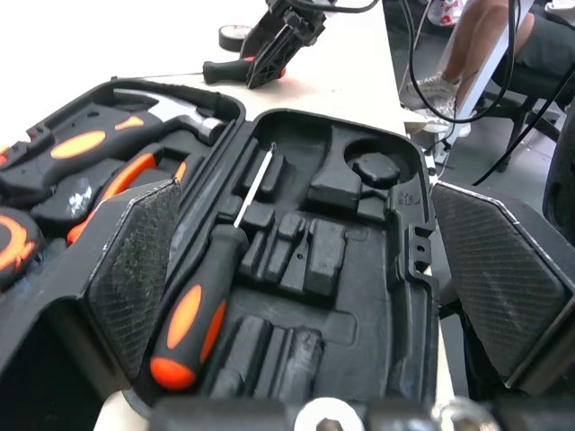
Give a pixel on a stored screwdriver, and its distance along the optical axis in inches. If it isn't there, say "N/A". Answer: x=207, y=296, 7in
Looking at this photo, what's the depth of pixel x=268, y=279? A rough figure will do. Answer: Approximately 8in
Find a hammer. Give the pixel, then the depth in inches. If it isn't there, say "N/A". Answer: x=170, y=102, 12in
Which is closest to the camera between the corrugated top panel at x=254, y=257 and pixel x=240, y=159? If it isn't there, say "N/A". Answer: N/A
